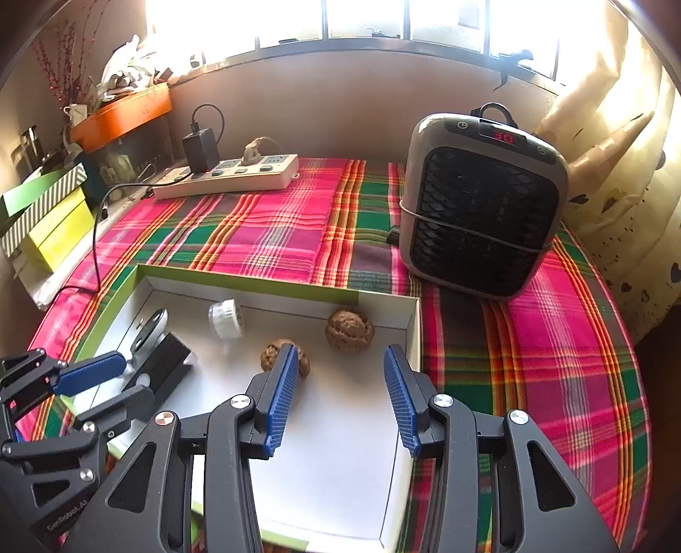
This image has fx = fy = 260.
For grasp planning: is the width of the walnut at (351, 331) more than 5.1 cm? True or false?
False.
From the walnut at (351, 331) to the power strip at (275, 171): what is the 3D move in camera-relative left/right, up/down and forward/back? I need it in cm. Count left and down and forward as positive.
+8.9, -17.5, +16.4
